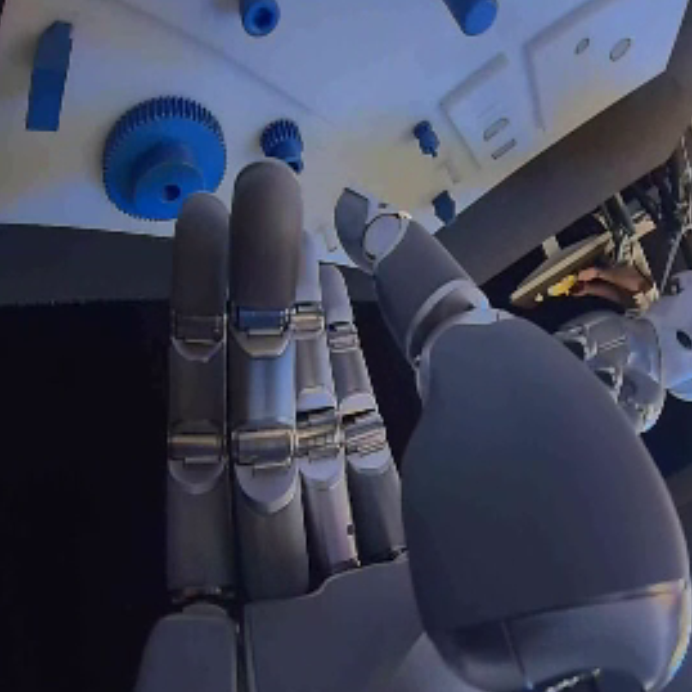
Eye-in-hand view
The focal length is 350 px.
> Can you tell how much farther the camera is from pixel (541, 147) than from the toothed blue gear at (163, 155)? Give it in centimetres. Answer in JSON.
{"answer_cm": 15.1}
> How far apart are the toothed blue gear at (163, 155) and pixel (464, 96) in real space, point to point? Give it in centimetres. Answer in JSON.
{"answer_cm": 17.8}
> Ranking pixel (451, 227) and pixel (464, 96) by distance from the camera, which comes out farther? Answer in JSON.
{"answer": "pixel (451, 227)"}
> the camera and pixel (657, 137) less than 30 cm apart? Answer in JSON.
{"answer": false}
